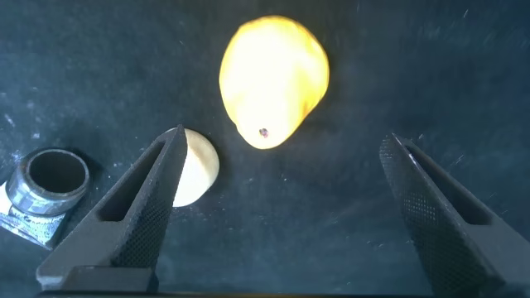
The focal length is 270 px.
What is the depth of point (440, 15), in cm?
17.7
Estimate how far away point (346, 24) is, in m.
0.180
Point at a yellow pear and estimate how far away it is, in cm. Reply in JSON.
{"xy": [275, 65], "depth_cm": 13.9}
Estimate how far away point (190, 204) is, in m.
0.253
